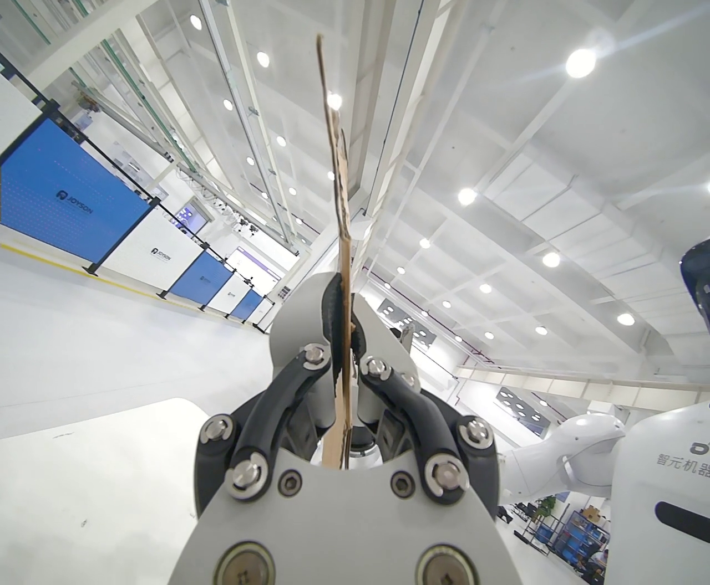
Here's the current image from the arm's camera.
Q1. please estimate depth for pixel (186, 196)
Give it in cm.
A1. roughly 572.8cm

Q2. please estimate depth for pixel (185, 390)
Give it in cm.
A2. roughly 223.9cm

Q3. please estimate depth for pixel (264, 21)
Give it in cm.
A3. roughly 315.2cm

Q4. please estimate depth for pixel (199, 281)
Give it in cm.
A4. roughly 458.9cm

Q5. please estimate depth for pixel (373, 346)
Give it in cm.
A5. roughly 9.7cm

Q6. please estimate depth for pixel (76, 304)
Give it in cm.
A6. roughly 212.0cm

